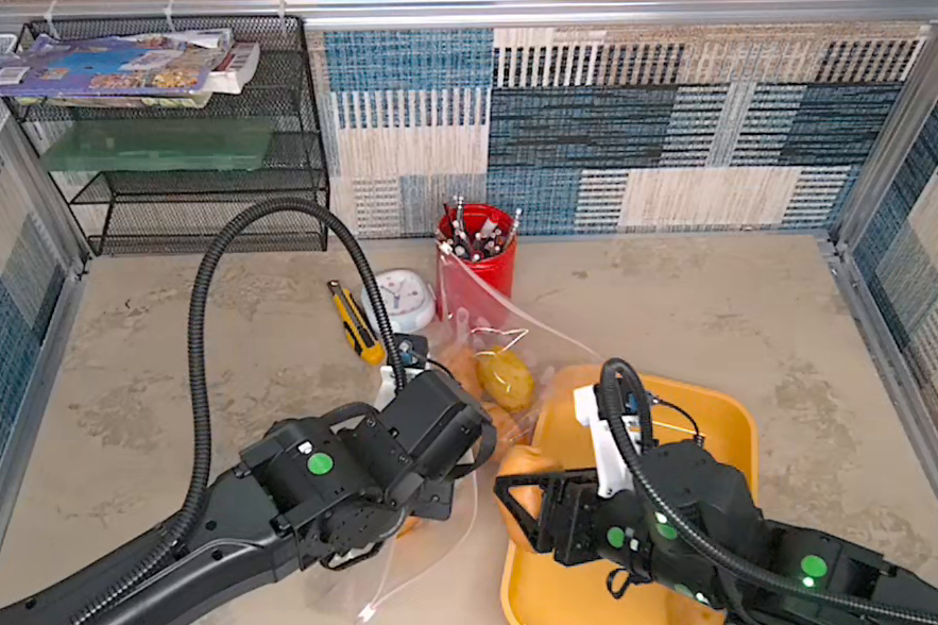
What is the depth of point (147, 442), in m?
1.015
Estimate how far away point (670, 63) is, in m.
1.049
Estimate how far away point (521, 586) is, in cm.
88.5
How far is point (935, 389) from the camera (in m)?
1.070
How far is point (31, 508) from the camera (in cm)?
96.5
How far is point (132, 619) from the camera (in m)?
0.436
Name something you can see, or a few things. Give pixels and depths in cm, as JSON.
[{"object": "yellow lemon-like potato", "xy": [507, 381], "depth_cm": 95.9}, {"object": "green tray in rack", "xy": [166, 145], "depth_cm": 98.3}, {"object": "black wire shelf rack", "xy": [176, 134], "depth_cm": 105.8}, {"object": "red ribbed pen cup", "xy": [476, 242], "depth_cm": 101.3}, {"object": "colourful book on rack", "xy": [157, 67], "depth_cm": 83.2}]
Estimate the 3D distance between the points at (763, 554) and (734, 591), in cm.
4.2
